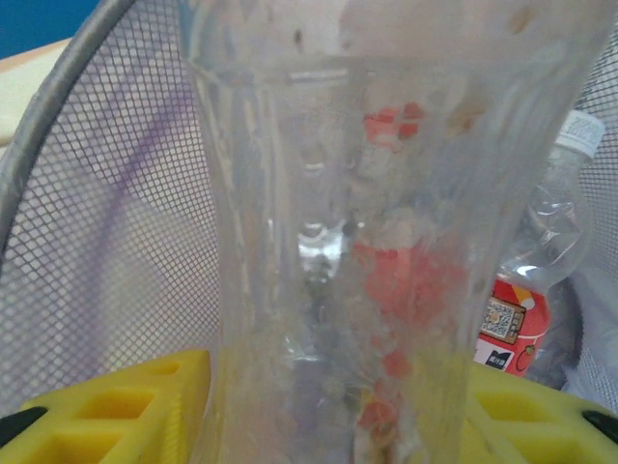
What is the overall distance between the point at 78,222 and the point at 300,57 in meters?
0.104

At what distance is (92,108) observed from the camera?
0.145 m

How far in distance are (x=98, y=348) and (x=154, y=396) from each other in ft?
0.319

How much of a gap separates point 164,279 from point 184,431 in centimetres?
11.2

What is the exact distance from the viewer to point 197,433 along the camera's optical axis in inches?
3.15

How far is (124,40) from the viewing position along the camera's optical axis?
0.471 ft

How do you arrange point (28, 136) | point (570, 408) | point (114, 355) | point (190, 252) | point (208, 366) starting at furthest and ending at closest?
point (190, 252)
point (114, 355)
point (28, 136)
point (208, 366)
point (570, 408)

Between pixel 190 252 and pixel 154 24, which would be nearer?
pixel 154 24

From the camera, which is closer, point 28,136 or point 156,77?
point 28,136

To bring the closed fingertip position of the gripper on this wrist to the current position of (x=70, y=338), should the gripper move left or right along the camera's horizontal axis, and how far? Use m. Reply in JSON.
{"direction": "left", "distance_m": 0.089}

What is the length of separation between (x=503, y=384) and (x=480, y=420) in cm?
1.5

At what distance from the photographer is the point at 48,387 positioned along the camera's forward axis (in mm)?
130

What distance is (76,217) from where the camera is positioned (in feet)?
0.474

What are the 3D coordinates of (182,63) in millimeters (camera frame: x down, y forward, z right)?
(-68, 152, -51)

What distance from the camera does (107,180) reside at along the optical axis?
0.154m

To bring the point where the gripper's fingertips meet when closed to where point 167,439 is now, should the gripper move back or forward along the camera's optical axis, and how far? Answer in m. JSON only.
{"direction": "back", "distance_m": 0.029}

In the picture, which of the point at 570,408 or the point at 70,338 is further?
the point at 70,338

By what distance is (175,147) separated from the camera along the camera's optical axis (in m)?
0.171

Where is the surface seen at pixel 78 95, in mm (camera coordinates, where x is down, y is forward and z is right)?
(-51, 141, -86)

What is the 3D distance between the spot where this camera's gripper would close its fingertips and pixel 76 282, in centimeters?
10.2

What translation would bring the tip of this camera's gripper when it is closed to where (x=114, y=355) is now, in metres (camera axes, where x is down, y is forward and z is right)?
(0.016, 0.059, -0.079)

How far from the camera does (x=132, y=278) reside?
0.532ft

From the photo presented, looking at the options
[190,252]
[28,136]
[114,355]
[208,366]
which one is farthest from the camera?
[190,252]

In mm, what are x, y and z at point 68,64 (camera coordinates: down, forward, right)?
(-60, 135, -86)

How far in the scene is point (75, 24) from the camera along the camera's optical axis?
1.308 feet

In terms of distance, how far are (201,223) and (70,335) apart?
0.236 feet

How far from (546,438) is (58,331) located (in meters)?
0.150
